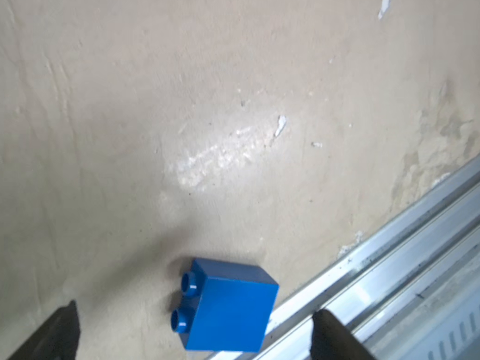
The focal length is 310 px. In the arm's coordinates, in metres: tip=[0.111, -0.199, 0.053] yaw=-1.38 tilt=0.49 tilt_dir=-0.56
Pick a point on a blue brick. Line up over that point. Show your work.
Blue brick: at (231, 315)
Where the gripper would land: (159, 265)
Error right in the image: about 0.027 m
Error up in the image: about -0.019 m
Image right, in the arm's axes = (cos(yaw), sin(yaw)) = (cos(-1.38), sin(-1.38)) = (0.190, -0.982)
Image up, in the arm's axes = (-sin(yaw), cos(yaw)) = (0.982, 0.190)
Move = error right * image right + error up * image up = 0.027 * (0.190, -0.982) + (-0.019) * (0.982, 0.190) = (-0.014, -0.030) m
Target = tip + move = (0.111, -0.199) + (-0.014, -0.030) = (0.097, -0.229) m
Length of the move = sqrt((-0.014)^2 + (-0.030)^2) = 0.033 m
Lined up to begin with (within 0.02 m)? 0.033 >= 0.02, so no
